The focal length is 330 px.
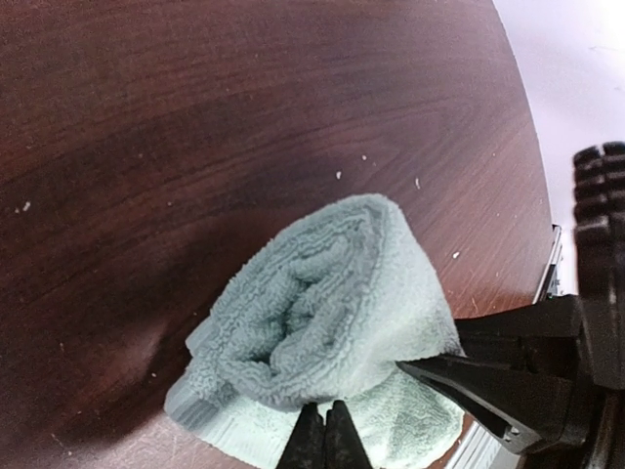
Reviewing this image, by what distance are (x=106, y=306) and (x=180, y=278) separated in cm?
2.8

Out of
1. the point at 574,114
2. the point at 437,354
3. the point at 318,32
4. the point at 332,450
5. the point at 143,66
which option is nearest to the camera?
the point at 332,450

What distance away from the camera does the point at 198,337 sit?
10.4cm

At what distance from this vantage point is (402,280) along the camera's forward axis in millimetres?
96

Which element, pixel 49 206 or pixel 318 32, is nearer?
pixel 49 206

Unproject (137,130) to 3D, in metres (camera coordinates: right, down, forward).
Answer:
(-0.063, -0.039, 0.096)

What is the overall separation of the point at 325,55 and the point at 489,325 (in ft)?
0.486

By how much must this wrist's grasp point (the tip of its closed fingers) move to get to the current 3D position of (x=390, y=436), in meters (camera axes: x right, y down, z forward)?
(0.031, 0.037, 0.041)

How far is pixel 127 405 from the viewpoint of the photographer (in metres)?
0.092

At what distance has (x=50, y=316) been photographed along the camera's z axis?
78 millimetres

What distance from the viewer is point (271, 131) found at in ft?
0.429

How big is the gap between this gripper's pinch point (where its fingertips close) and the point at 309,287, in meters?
0.041

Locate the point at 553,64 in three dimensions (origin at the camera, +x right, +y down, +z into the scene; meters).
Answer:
(0.368, -0.284, 0.377)

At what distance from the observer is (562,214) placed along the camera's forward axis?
1.665 ft

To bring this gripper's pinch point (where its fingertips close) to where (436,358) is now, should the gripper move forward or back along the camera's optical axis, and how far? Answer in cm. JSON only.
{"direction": "forward", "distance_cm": 2.8}

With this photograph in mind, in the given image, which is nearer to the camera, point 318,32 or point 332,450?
point 332,450

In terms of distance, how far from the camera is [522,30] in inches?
14.64

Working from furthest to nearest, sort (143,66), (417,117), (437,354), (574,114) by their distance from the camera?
(574,114) → (417,117) → (437,354) → (143,66)

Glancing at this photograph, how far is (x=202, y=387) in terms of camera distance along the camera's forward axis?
9.2 centimetres

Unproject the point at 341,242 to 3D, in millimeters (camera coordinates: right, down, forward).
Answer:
(6, -1, 103)

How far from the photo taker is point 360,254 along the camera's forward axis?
96 mm

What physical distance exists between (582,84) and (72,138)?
61.5 centimetres

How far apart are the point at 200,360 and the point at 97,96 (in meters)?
0.095

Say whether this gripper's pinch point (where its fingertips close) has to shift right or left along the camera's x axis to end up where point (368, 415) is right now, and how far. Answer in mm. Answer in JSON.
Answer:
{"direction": "right", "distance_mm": 20}

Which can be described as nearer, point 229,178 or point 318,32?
point 229,178

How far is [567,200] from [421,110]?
0.483 meters
